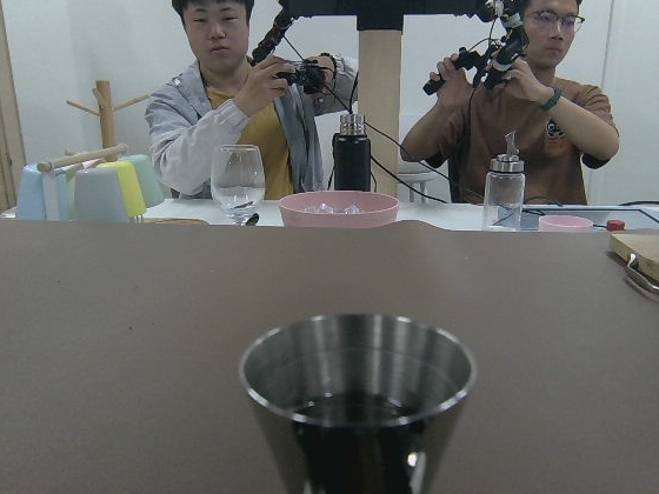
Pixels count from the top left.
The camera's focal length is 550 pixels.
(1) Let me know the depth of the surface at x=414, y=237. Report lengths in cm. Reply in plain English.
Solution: The range from the camera to the surface at x=414, y=237 is 64.0 cm.
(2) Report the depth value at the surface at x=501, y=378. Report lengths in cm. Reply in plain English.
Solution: The camera sees the surface at x=501, y=378 at a depth of 33.1 cm.
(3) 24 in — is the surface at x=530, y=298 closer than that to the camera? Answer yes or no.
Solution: Yes.
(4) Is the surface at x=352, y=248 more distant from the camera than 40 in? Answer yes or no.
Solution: No.
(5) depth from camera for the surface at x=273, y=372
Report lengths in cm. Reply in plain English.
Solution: From where the picture was taken, the surface at x=273, y=372 is about 12.5 cm away.
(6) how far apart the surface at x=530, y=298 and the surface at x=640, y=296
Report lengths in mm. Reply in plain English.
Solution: The Euclidean distance from the surface at x=530, y=298 to the surface at x=640, y=296 measures 95 mm.
